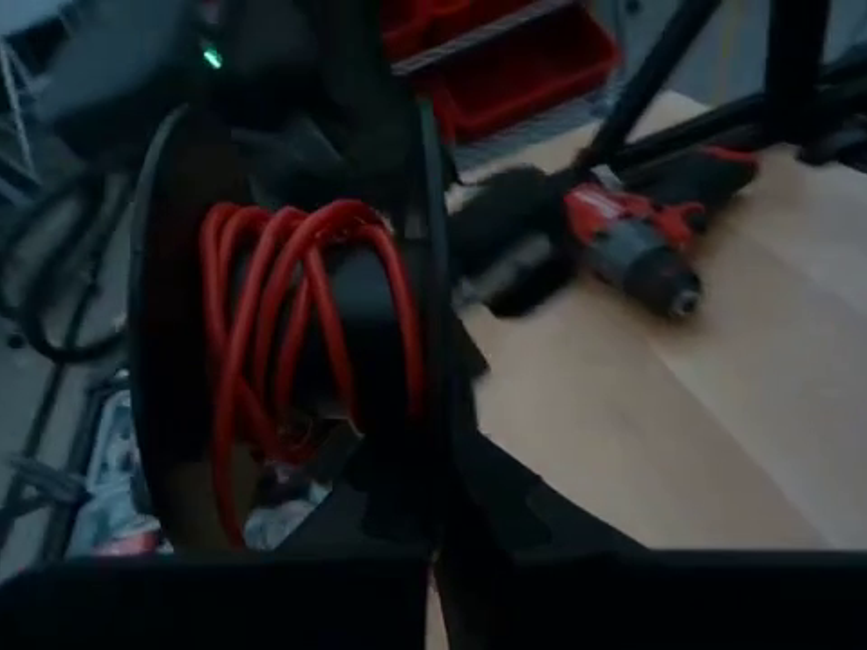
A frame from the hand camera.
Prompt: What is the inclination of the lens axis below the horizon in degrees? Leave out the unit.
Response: 40

